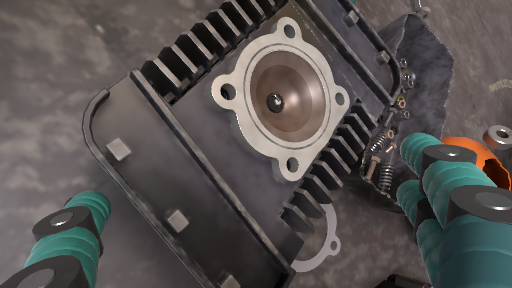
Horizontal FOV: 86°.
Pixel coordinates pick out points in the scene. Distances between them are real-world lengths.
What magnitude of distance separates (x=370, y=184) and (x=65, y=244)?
0.223 metres

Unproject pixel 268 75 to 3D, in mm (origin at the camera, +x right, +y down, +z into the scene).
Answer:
(8, -43, 175)

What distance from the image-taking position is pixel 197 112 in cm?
14.5

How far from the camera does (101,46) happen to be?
19.3 centimetres

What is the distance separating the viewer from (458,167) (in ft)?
0.277

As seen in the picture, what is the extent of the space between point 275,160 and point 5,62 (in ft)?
0.564

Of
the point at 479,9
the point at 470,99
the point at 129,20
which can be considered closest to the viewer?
the point at 129,20

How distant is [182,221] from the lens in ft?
0.418

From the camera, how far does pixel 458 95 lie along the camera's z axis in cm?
45.0

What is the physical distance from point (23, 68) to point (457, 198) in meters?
0.226

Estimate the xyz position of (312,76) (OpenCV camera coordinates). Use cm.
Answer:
(3.7, -4.4, 18.2)

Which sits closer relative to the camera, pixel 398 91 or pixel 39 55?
pixel 39 55

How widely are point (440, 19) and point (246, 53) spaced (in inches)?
17.77

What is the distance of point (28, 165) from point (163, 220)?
0.102 meters

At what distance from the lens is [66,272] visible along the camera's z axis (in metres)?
0.074

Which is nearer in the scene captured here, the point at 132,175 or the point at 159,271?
the point at 132,175

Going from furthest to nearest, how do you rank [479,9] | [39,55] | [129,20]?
[479,9] → [129,20] → [39,55]

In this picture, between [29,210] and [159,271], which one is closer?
[29,210]

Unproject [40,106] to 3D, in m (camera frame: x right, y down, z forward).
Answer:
(-0.134, -0.023, 0.172)

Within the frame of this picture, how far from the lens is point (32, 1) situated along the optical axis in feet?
0.578

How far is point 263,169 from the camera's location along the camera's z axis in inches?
6.33

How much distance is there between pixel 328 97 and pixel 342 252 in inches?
6.99

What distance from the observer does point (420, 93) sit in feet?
1.181
